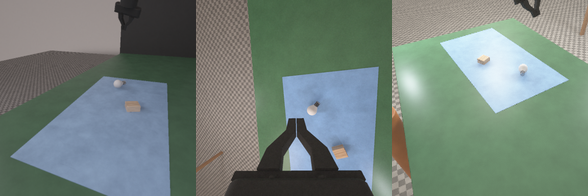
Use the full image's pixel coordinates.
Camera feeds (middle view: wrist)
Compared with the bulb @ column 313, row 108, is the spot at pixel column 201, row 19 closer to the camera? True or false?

False

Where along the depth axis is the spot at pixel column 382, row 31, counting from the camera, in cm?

25.2 cm

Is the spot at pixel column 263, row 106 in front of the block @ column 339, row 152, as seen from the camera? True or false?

False

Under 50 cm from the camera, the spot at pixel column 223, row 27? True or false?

False

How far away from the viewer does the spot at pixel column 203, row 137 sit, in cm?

174.2 cm

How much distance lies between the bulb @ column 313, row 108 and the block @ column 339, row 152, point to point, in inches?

7.2 in

